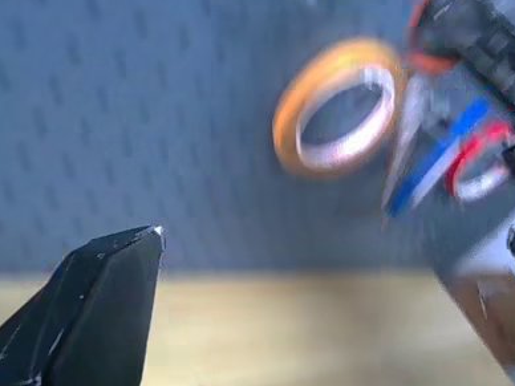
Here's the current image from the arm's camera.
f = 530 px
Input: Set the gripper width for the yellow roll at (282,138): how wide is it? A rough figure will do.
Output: 0.12 meters.
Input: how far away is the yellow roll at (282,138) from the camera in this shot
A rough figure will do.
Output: 0.36 meters.
